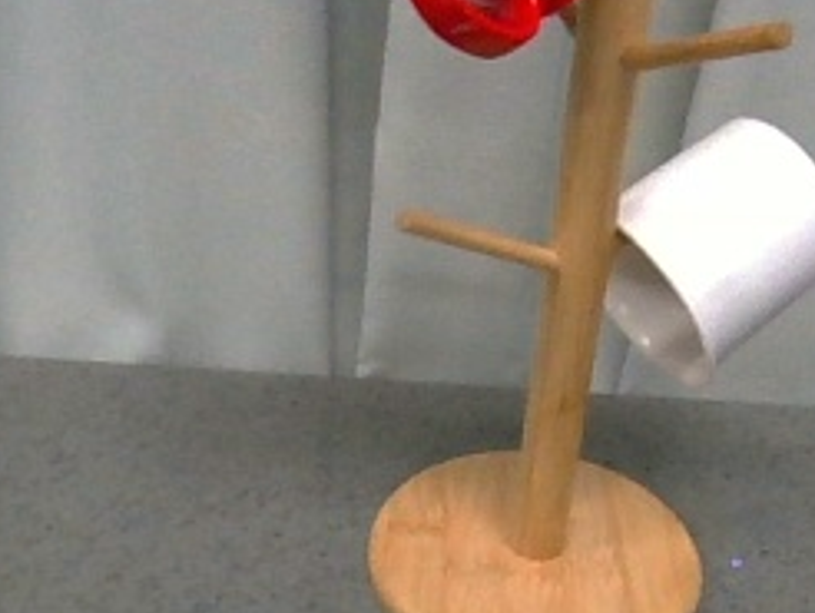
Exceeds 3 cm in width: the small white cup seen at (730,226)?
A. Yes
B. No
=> A
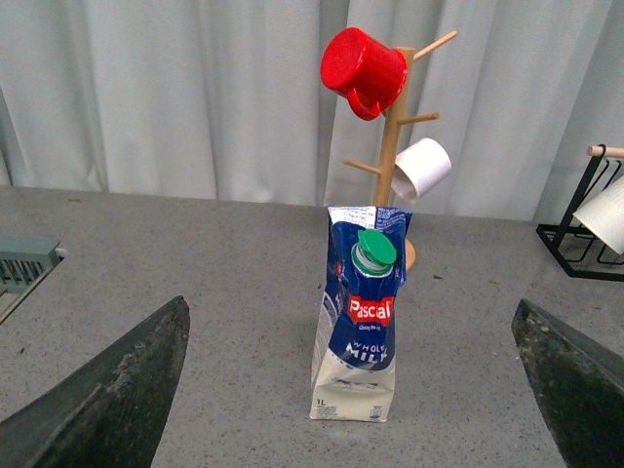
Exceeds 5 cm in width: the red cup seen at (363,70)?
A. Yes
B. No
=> A
